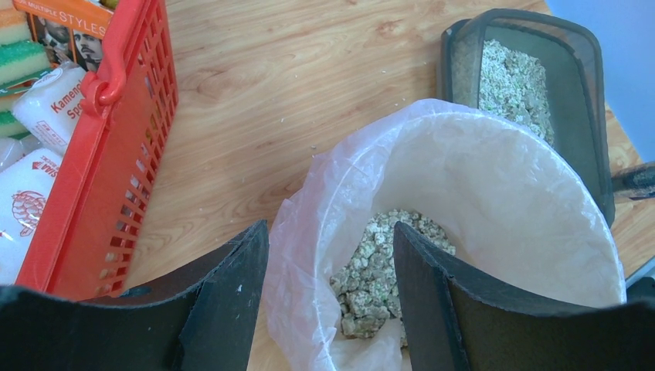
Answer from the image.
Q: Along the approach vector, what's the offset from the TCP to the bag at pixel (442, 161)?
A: 13.9 centimetres.
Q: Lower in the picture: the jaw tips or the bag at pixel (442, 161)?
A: The jaw tips.
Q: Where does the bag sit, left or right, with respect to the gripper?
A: Right.
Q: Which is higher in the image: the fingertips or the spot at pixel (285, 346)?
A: The fingertips.
